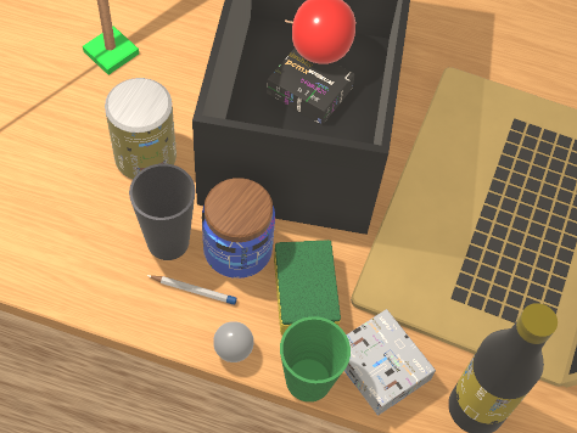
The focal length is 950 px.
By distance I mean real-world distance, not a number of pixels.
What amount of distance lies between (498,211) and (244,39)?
386 mm

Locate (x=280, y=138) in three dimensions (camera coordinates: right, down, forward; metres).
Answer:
(-0.008, -0.079, 0.959)

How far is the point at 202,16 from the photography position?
1.246m

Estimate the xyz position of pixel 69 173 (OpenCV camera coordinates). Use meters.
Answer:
(-0.259, -0.051, 1.118)

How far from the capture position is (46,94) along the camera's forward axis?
1.172 metres

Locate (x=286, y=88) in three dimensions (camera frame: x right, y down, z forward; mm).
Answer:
(-2, -156, 1155)

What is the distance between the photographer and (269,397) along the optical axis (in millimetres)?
1012

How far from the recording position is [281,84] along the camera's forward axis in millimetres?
1157

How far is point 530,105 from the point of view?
1.188m

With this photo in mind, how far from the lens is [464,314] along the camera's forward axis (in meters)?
1.043

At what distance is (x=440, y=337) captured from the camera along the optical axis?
3.383ft

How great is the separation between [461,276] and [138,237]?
0.366 metres

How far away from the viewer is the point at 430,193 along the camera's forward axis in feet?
3.663

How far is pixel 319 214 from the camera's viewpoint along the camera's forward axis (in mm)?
1078
